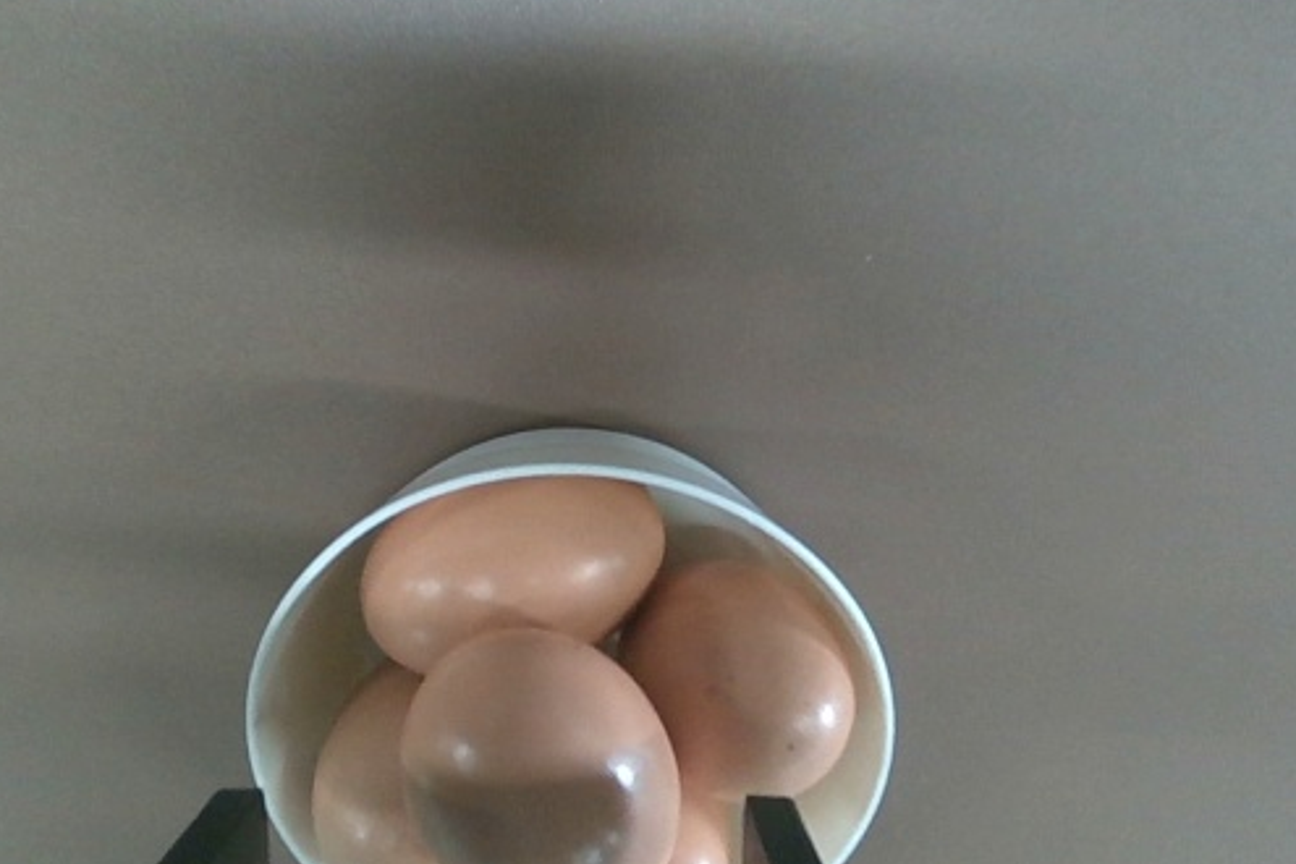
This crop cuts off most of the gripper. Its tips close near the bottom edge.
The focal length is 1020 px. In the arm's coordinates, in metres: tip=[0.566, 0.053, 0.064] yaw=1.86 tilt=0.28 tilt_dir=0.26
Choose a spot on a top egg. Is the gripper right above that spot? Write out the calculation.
Top egg: pixel (532, 773)
Going straight down, the gripper lands at: (513, 836)
Error right in the image ≈ 0.003 m
Error up in the image ≈ 0.018 m
Image right, in the arm's axes = (cos(yaw), sin(yaw)) = (cos(1.86), sin(1.86)) = (-0.285, 0.958)
Image up, in the arm's axes = (-sin(yaw), cos(yaw)) = (-0.958, -0.285)
Move = error right × image right + error up × image up = 0.003 × (-0.285, 0.958) + 0.018 × (-0.958, -0.285) = (-0.018, -0.002) m
New position = tip + move = (0.566, 0.053) + (-0.018, -0.002) = (0.548, 0.051) m
Distance to move = √((-0.018)² + (-0.002)²) = 0.018 m
Lined up (within 0.02 m)? 0.018 < 0.02, so yes
